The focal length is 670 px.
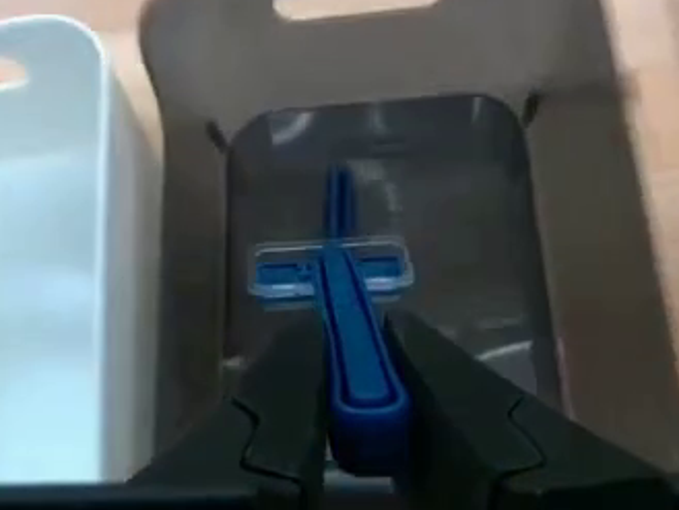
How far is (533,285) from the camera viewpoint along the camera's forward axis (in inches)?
9.81

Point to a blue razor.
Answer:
(337,269)

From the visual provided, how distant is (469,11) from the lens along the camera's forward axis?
0.234m

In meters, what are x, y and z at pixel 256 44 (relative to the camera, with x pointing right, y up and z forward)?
(-0.030, 0.075, 0.239)

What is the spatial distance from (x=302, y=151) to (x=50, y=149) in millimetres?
107

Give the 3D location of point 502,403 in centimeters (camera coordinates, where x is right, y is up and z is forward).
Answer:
(1.8, -1.6, 7.7)

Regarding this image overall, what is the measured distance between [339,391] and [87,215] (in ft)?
0.708

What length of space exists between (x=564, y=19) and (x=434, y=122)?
6.0 cm

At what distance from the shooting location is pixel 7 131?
264 mm

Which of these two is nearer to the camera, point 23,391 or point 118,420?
point 118,420

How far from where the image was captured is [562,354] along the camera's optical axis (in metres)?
0.242

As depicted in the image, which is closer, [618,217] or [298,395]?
[298,395]

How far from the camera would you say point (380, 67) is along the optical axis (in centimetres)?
25.6

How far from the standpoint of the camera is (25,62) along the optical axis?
0.225 meters

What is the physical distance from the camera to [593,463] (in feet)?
0.211

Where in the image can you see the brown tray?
(566, 176)

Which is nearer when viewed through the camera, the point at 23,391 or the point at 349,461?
the point at 349,461

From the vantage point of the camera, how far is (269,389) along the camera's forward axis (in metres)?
0.079

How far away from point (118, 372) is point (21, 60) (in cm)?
11.9
